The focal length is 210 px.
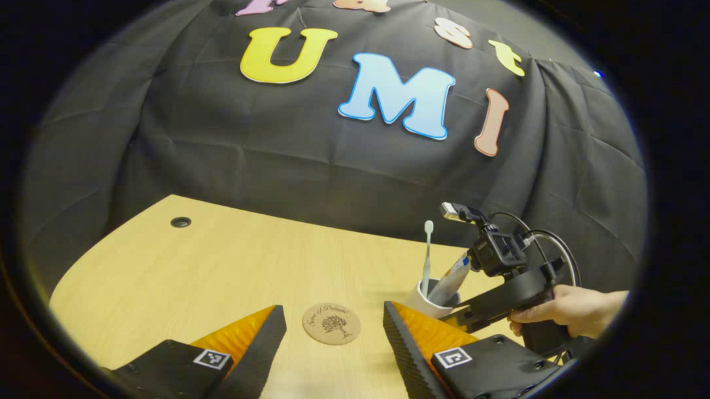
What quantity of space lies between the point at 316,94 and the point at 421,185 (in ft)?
1.83

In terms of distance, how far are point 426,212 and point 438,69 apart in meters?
0.69

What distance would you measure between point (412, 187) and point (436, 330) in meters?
0.73

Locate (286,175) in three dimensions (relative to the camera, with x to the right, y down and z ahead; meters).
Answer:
(-0.251, -0.104, 0.740)

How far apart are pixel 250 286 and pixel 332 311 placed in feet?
0.55

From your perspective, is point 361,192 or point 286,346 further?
point 361,192

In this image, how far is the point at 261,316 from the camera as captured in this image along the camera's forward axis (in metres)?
0.11

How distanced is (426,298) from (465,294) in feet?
0.94

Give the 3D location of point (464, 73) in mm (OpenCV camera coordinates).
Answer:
(479, -608, 645)

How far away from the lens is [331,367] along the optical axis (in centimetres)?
21.1

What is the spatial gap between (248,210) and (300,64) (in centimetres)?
69.0

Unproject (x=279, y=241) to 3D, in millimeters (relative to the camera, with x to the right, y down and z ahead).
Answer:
(-203, 128, 527)

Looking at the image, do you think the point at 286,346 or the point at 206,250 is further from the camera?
the point at 206,250

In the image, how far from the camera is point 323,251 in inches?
21.40

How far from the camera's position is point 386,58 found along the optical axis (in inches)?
25.19

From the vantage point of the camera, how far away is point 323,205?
0.79m

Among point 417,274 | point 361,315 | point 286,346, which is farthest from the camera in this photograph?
point 417,274

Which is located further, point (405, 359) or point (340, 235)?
point (340, 235)

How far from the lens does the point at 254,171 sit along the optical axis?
71.2cm

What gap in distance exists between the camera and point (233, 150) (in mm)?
673

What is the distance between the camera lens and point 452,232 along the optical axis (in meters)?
0.86

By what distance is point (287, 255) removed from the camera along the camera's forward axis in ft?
1.57

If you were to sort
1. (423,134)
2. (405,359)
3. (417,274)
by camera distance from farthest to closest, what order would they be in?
(423,134) → (417,274) → (405,359)
